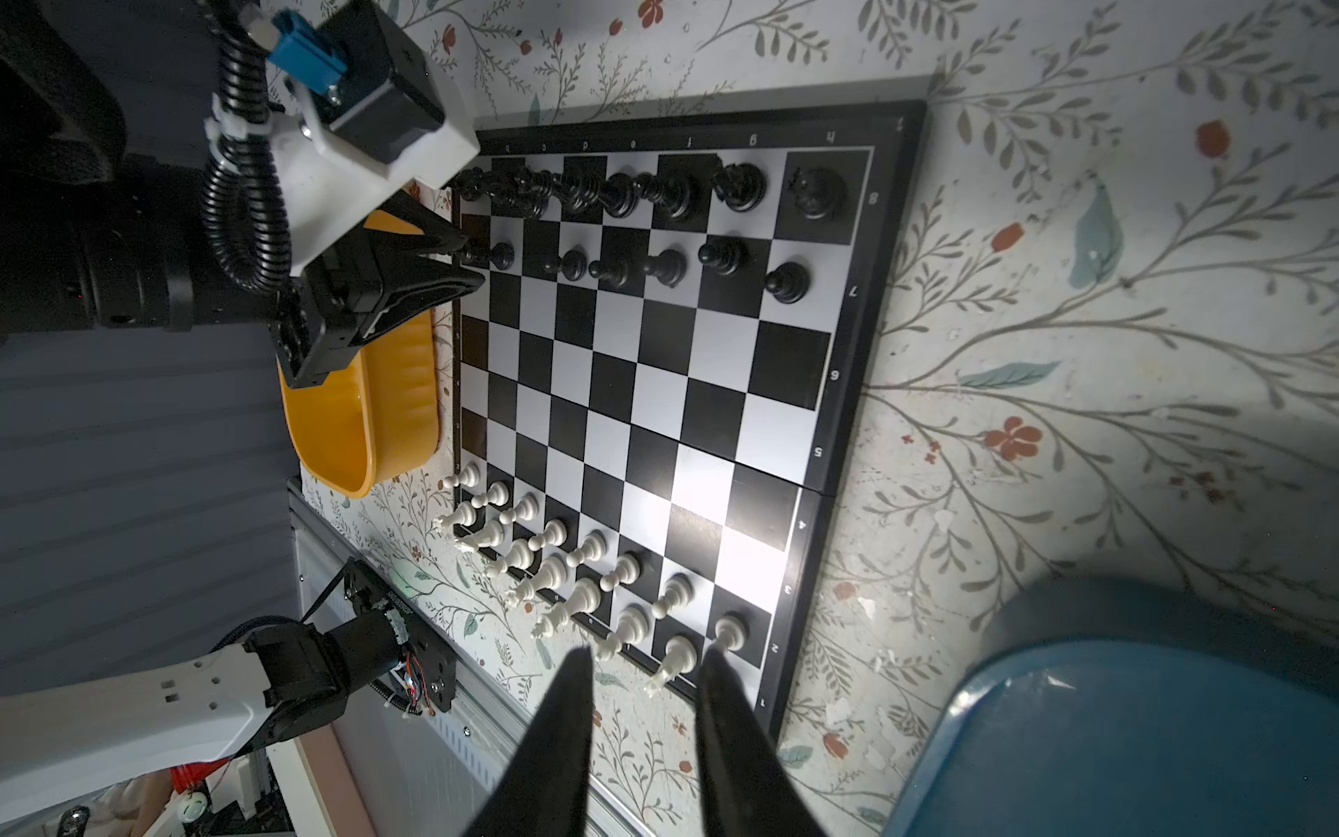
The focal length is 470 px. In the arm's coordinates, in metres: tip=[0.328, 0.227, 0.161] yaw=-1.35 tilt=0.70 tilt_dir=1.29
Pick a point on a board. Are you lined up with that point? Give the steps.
Board: pixel (653, 405)
Going straight down, the gripper lands at: (826, 490)
Error right in the picture ≈ -0.090 m
Error up in the picture ≈ 0.027 m
Picture right, in the arm's axes = (cos(yaw), sin(yaw)) = (cos(-1.35), sin(-1.35)) = (0.219, -0.976)
Picture up, in the arm's axes = (-sin(yaw), cos(yaw)) = (0.976, 0.219)
Move = error right × picture right + error up × picture up = -0.090 × (0.219, -0.976) + 0.027 × (0.976, 0.219) = (0.007, 0.094) m
Goal = tip + move = (0.328, 0.227) + (0.007, 0.094) = (0.335, 0.321) m
Distance to move = √(0.007² + 0.094²) = 0.094 m
Lined up (within 0.02 m)? 0.094 ≥ 0.02, so no
